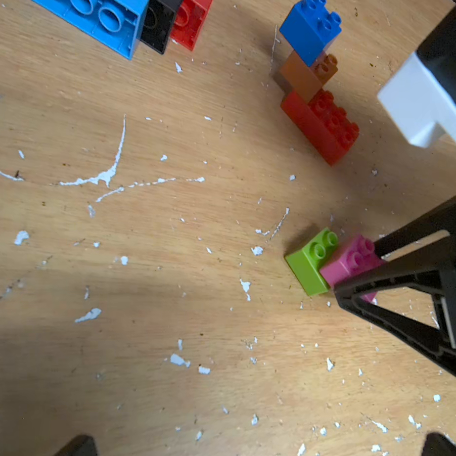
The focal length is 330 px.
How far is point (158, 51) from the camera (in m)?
0.226
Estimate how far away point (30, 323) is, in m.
0.149
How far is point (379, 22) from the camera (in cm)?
40.9
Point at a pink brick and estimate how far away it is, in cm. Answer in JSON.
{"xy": [354, 258], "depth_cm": 19.9}
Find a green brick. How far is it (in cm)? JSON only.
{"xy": [311, 256], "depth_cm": 21.4}
